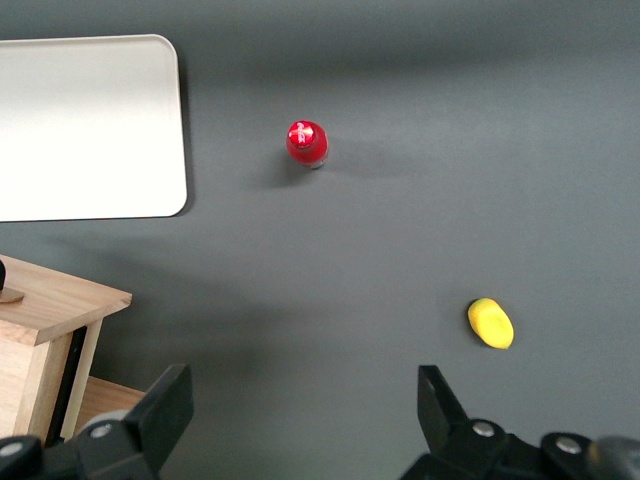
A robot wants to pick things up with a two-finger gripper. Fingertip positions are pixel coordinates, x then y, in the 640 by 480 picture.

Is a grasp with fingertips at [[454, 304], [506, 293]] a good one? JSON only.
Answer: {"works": false, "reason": "slips"}

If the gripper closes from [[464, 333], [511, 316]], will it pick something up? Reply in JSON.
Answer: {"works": true}

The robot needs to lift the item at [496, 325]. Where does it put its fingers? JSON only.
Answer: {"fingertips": [[467, 332], [507, 312]]}

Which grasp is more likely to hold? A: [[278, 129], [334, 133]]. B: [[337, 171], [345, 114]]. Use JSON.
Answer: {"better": "A", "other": "misses"}

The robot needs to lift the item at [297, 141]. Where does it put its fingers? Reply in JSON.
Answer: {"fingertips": [[300, 172], [311, 104]]}

